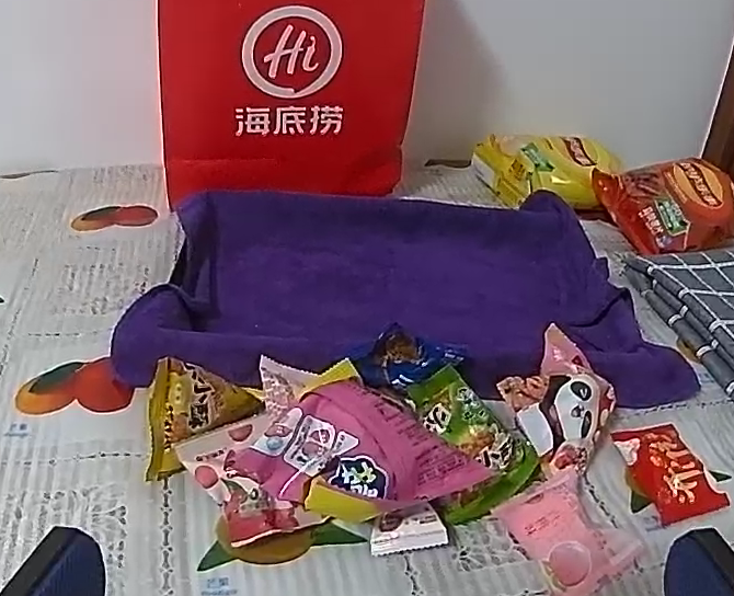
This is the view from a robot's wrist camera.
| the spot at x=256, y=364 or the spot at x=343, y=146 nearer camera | The spot at x=256, y=364. |
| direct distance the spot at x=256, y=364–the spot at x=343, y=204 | 8.3 inches. |
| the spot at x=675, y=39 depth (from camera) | 28.6 inches. |
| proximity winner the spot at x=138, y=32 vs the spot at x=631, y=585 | The spot at x=631, y=585. |
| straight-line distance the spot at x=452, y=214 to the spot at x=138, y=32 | 14.1 inches. |
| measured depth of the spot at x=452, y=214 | 22.9 inches. |
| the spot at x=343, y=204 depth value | 22.6 inches. |
